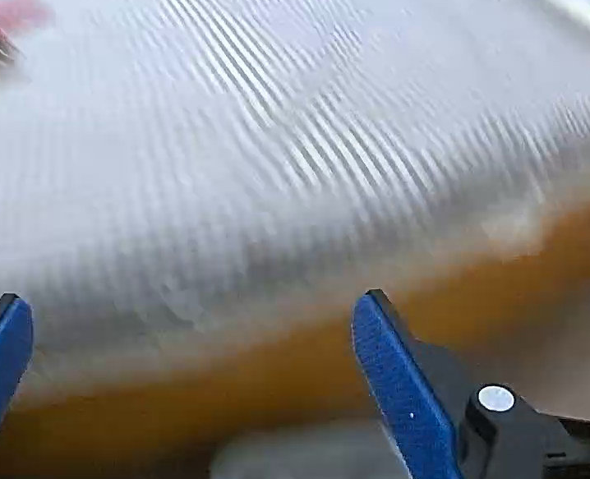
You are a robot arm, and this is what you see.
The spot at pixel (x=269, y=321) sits 41.2 cm from the camera.
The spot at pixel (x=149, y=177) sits 38.1 cm from the camera.
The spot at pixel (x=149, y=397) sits 45.1 cm from the camera.
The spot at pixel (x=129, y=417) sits 48.1 cm from the camera.
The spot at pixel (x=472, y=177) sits 42.5 cm from the camera.
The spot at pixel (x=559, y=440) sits 8.2 cm from the camera.
